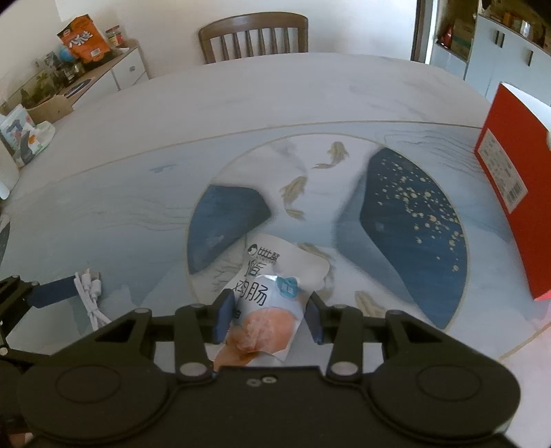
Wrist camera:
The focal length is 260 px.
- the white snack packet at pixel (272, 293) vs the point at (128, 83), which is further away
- The point at (128, 83)
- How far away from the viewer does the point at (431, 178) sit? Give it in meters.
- 0.225m
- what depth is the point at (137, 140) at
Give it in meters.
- 0.316m
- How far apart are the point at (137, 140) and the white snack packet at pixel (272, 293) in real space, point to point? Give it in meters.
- 0.313m
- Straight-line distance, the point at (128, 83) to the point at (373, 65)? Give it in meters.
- 0.906m
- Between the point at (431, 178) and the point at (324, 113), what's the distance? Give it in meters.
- 0.157m
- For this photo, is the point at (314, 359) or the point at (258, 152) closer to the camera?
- The point at (314, 359)
